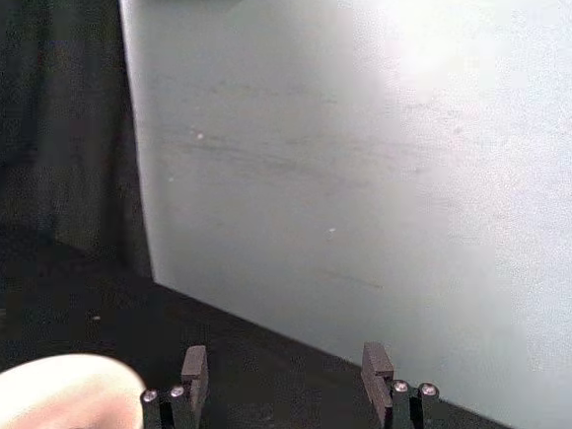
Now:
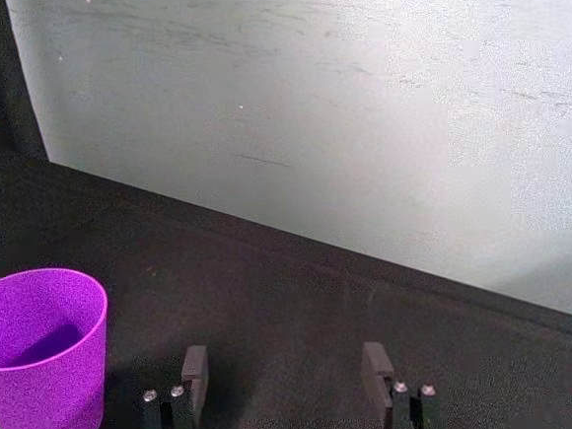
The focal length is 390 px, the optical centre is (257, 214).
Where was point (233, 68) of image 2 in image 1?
[325, 196]
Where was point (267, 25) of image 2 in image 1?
[359, 161]
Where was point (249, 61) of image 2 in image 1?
[340, 191]
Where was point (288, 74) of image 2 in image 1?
[378, 203]
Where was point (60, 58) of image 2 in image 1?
[171, 181]
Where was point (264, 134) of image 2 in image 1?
[353, 255]
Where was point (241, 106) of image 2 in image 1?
[331, 228]
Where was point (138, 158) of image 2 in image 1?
[230, 268]
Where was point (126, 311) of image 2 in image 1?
out of view
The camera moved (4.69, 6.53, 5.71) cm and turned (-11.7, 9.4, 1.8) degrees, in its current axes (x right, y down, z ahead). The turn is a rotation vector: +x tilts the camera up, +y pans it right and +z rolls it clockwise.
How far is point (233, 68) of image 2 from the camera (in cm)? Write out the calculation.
In image 1: (325, 196)
Lens distortion: small
Corrected for the turn = (325, 196) rotated by (11.7, -9.4, -1.8) degrees = (259, 114)
Disparity in y = 114 - 68 = 46 px
Pixels from centre = 114 - 214 = -100 px
Depth = (focal length * move down - pixels from centre * move ahead) / disparity = (390 * 6.53 - (-100) * 5.71) / 46 = (2546.7 - (-571)) / 46 = 3117.7 / 46 = 67.8 cm
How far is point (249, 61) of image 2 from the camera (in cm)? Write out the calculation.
In image 1: (340, 191)
Lens distortion: small
Corrected for the turn = (340, 191) rotated by (11.7, -9.4, -1.8) degrees = (274, 109)
Disparity in y = 109 - 61 = 48 px
Pixels from centre = 109 - 214 = -105 px
Depth = (focal length * move down - pixels from centre * move ahead) / disparity = (390 * 6.53 - (-105) * 5.71) / 48 = (2546.7 - (-599.55)) / 48 = 3146.25 / 48 = 65.5 cm
